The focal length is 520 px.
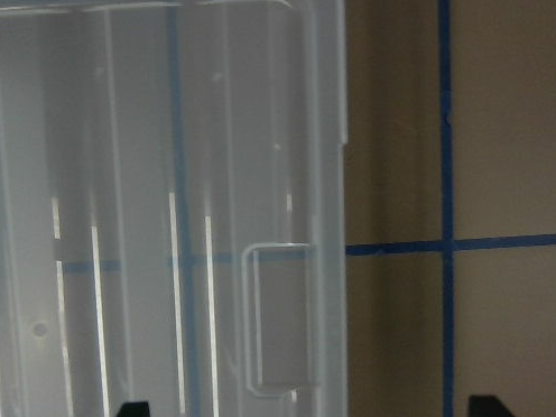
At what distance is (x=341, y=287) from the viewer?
274 millimetres

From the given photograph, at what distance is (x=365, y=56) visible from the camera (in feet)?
1.501

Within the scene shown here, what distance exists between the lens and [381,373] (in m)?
0.485

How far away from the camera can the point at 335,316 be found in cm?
27.4

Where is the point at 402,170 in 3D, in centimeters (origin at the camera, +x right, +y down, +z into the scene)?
(11.1, -3.3, 46.8)

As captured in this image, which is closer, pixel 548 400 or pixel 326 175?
pixel 326 175

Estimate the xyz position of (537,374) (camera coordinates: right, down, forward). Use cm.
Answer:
(24.4, 15.7, 48.9)

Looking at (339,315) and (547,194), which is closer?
(339,315)

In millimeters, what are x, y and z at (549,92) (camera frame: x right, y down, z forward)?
(239, -102, 465)

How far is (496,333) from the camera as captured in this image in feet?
1.588

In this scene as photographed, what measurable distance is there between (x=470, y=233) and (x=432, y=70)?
15.0cm

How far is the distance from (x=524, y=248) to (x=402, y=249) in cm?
11.1

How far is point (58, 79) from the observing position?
451 mm

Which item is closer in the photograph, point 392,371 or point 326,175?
point 326,175

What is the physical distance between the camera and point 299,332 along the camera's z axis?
1.562 ft

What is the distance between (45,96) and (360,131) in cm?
27.7

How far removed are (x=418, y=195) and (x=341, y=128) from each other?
0.742 ft

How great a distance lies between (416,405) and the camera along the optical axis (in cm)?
48.8

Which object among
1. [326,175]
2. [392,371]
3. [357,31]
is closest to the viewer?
[326,175]

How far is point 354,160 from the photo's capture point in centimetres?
46.6

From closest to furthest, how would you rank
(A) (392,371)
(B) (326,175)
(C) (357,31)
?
(B) (326,175) → (C) (357,31) → (A) (392,371)

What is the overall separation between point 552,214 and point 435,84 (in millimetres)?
159
